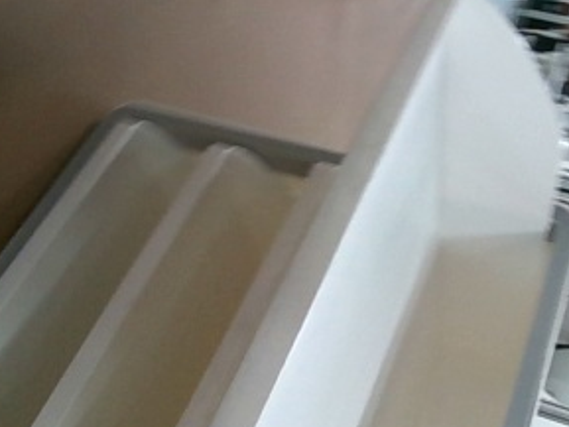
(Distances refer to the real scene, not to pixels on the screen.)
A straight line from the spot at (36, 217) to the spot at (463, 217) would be 23.7 cm long.
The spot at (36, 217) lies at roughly 44.1 cm from the camera.
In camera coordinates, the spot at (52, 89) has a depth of 43.0 cm.
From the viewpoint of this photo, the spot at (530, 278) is 38.1 cm away.
